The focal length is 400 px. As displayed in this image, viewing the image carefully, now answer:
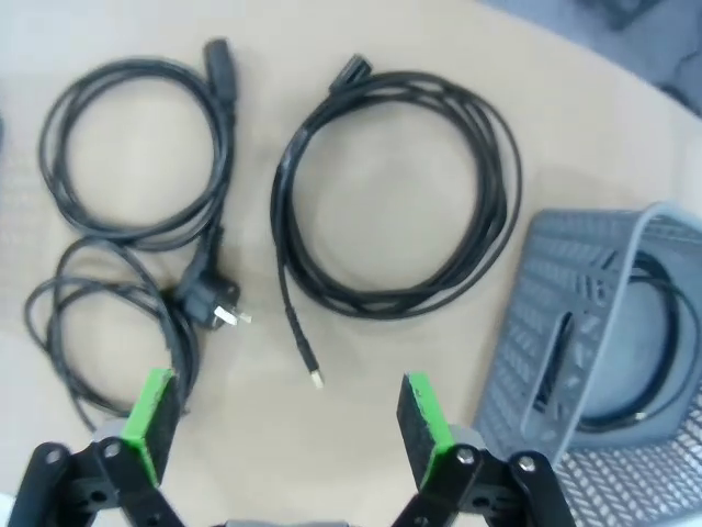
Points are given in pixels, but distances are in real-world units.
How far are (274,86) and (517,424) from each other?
27.6 centimetres

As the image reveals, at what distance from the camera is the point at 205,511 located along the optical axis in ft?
1.047

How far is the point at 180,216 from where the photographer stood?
0.816ft

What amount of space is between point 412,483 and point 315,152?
284mm

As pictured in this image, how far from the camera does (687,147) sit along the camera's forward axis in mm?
265

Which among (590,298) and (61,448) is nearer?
(61,448)

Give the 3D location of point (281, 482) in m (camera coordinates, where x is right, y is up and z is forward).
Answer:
(-0.061, -0.181, 0.312)

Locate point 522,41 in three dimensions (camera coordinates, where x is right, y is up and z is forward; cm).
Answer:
(12.9, 17.5, 24.6)

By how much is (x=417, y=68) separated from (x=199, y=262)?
20.0 centimetres

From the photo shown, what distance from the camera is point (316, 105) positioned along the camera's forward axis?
0.830 ft

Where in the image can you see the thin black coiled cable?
(283, 181)

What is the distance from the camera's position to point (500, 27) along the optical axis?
24.4 cm

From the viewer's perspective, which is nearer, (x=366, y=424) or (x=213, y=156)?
(x=213, y=156)

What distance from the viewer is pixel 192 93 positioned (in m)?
0.242

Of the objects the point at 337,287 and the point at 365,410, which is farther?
the point at 365,410

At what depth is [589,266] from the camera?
188mm

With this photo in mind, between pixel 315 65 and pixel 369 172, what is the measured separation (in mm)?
84

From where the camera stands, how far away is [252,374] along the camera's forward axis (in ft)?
0.952
